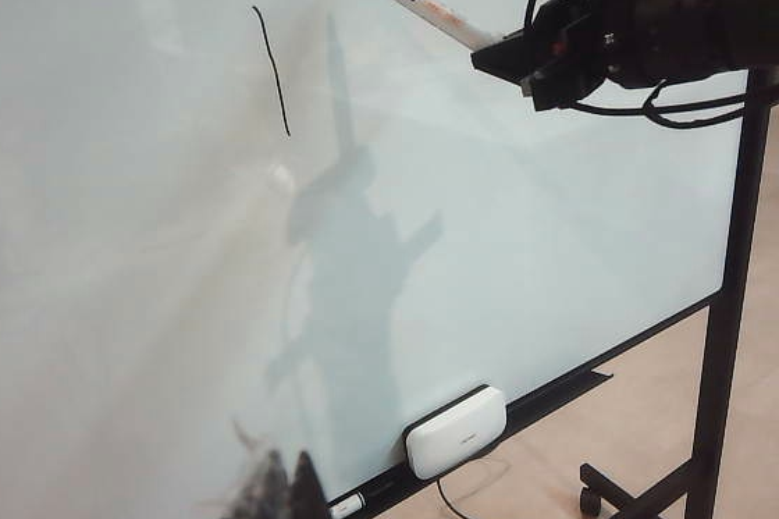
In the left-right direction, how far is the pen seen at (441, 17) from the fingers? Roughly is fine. right: 70 mm
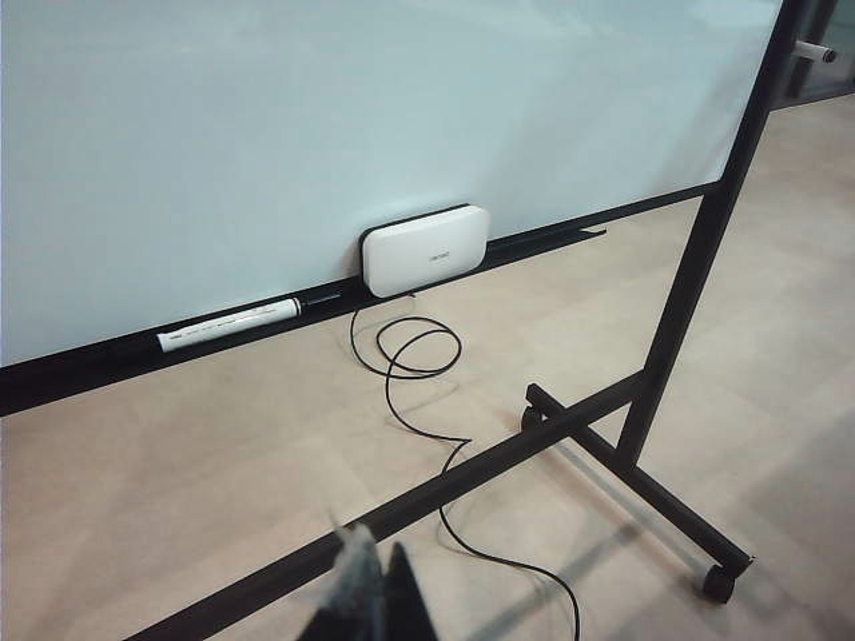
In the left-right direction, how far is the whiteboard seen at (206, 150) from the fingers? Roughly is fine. left: 150 mm
